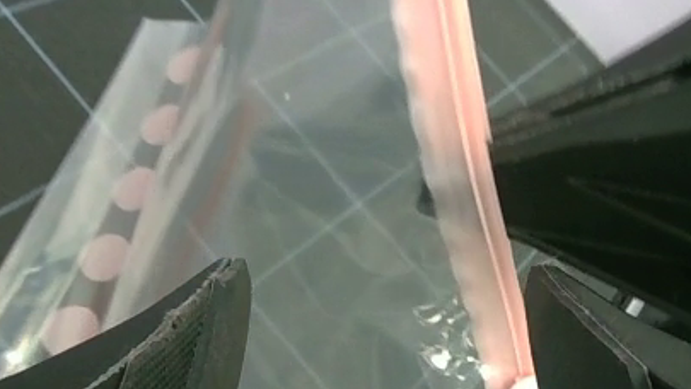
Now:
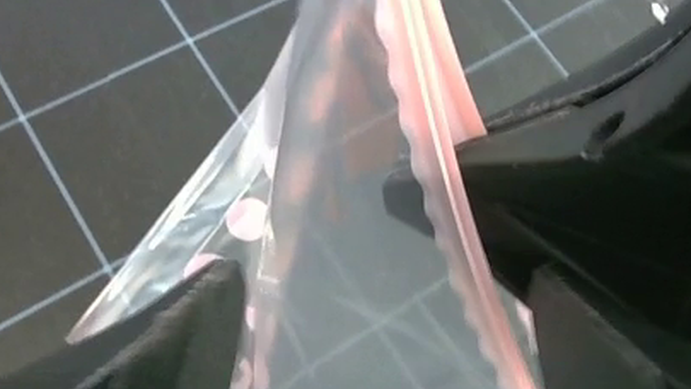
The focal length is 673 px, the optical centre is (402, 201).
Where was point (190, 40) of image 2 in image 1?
[7, 11]
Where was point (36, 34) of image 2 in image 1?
out of view
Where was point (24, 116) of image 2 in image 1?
out of view
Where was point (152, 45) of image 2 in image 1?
out of view
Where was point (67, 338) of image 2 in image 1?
out of view
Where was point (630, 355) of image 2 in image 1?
on the gripper
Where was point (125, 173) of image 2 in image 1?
out of view
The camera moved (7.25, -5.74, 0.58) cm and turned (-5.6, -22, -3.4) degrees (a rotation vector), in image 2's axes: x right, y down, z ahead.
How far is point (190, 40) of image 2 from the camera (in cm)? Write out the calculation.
Match in image 1: (7, 11)
Lens distortion: small
Without the rotation = (7, 11) rotated by (5.6, 22, 3.4) degrees = (308, -47)
Parallax in x = 308 − 190 = 118 px
Pixels from centre = 308 − 402 = -94 px
Depth = (focal length × move right − pixels from centre × move ahead) ÷ parallax = (673 × 7.25 − (-94) × 0.58) ÷ 118 = (4879.25 − (-54.52)) ÷ 118 = 4933.77 ÷ 118 = 41.8 cm
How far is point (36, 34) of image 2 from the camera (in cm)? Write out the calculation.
Match in image 1: out of view, so can't triangulate
Depth ≈ 41.2 cm
